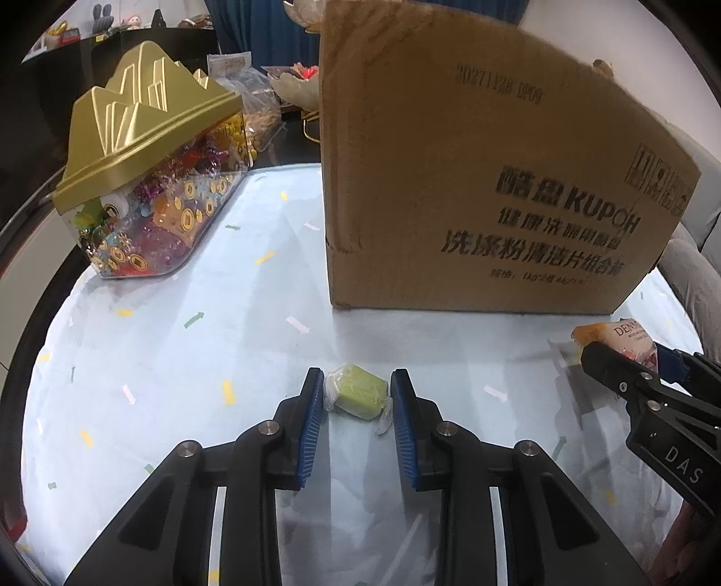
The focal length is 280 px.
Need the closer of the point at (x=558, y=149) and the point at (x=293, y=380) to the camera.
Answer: point at (x=558, y=149)
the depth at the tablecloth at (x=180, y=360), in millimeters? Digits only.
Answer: 133
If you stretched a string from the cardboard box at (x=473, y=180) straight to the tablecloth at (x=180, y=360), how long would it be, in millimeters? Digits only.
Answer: 171
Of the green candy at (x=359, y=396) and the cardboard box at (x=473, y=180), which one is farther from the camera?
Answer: green candy
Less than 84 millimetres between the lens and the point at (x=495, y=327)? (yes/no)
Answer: No
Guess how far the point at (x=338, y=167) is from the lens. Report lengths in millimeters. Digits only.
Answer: 91
